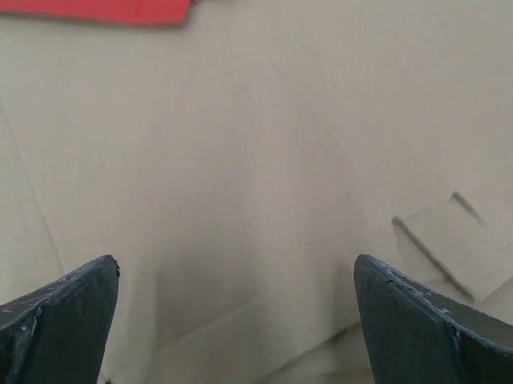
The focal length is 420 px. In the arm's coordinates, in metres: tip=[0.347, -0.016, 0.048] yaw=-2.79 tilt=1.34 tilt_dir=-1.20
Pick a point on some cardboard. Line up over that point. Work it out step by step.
Cardboard: pixel (132, 0)
Spot straight below the gripper: (241, 283)
Error right in the image ≈ -0.060 m
Error up in the image ≈ 0.156 m
Image right, in the arm's axes = (cos(yaw), sin(yaw)) = (cos(-2.79), sin(-2.79)) = (-0.939, -0.344)
Image up, in the arm's axes = (-sin(yaw), cos(yaw)) = (0.344, -0.939)
Move = error right × image right + error up × image up = -0.060 × (-0.939, -0.344) + 0.156 × (0.344, -0.939) = (0.110, -0.126) m
New position = tip + move = (0.347, -0.016) + (0.110, -0.126) = (0.457, -0.142) m
Distance to move = √(0.110² + (-0.126)²) = 0.167 m
Lined up to begin with (within 0.02 m)? 0.167 ≥ 0.02, so no
